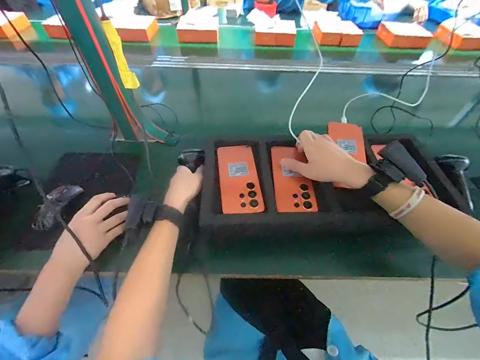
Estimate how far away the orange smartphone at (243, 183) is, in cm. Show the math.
Edge pixels: (237, 145), (244, 214)
Physical span across the view ≈ 14.1 cm
Span in pixels = √((244 - 237)² + (214 - 145)²) = 69 px
Focal length ≈ 220 px
Depth = focal length · physical span / span in pixels = 220 · 14.1 / 69 = 45.0 cm
